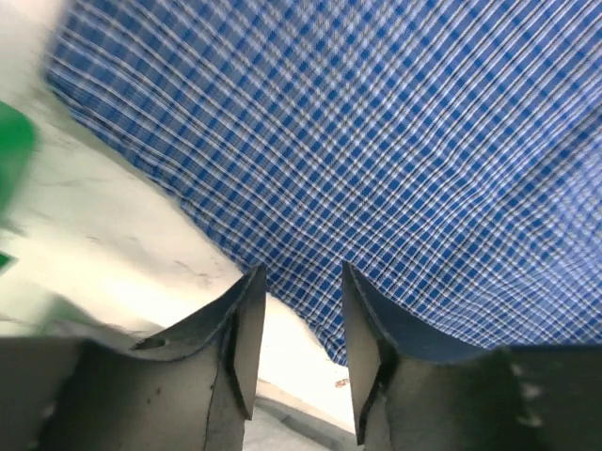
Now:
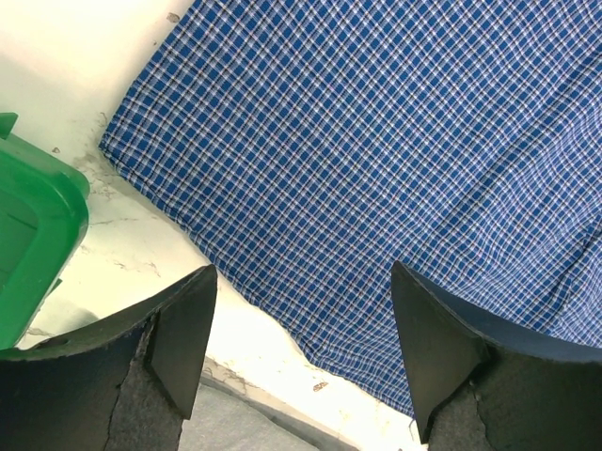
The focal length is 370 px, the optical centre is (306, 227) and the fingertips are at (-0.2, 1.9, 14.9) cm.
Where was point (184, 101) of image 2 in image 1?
[160, 10]
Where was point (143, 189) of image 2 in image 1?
[109, 139]
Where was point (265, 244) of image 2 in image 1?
[278, 215]
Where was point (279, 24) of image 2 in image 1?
out of view
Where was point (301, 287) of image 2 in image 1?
[323, 270]
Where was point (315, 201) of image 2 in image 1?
[345, 159]
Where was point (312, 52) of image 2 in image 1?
out of view
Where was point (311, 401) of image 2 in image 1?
[332, 398]
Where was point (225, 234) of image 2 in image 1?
[225, 201]
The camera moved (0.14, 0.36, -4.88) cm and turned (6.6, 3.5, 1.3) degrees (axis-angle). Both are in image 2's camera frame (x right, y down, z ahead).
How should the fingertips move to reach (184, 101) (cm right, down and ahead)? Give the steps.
Match in image 1: (160, 10)
Lens distortion: small
With the camera's turn undone = (160, 10) rotated by (-6.6, -3.5, -1.3) degrees = (138, 63)
Parallax in x = 138 − 184 = -46 px
Pixels from centre = 138 − 306 = -168 px
Depth = (focal length × move right − pixels from centre × move ahead) ÷ parallax = (370 × 0.14 − (-168) × (-4.88)) ÷ (-46) = (51.8 − 819.84) ÷ (-46) = -768.04 ÷ (-46) = 16.7 cm
Right of the camera = (x − centre x) × depth ÷ focal length = (184 − 306) × 16.7 ÷ 370 = -5.5 cm
Down from the camera = (y − centre y) × depth ÷ focal length = (101 − 227) × 16.7 ÷ 370 = -5.7 cm
Offset = (right, down, depth) − fingertips = (-5.5, -5.7, 16.7) − (-0.2, 1.9, 14.9) = (-5.3, -7.6, 1.8) cm
Between the fingers? no
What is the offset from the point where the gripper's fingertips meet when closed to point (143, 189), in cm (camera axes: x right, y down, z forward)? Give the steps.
Match in image 1: (109, 139)
Lens distortion: small
With the camera's turn undone = (109, 139) rotated by (-6.6, -3.5, -1.3) degrees = (82, 186)
Parallax in x = 82 − 143 = -61 px
Pixels from centre = 82 − 306 = -224 px
Depth = (focal length × move right − pixels from centre × move ahead) ÷ parallax = (370 × 0.14 − (-224) × (-4.88)) ÷ (-61) = (51.8 − 1093.12) ÷ (-61) = -1041.32 ÷ (-61) = 17.1 cm
Right of the camera = (x − centre x) × depth ÷ focal length = (143 − 306) × 17.1 ÷ 370 = -7.5 cm
Down from the camera = (y − centre y) × depth ÷ focal length = (189 − 227) × 17.1 ÷ 370 = -1.8 cm
Offset = (right, down, depth) − fingertips = (-7.5, -1.8, 17.1) − (-0.2, 1.9, 14.9) = (-7.3, -3.7, 2.2) cm
Between the fingers? no
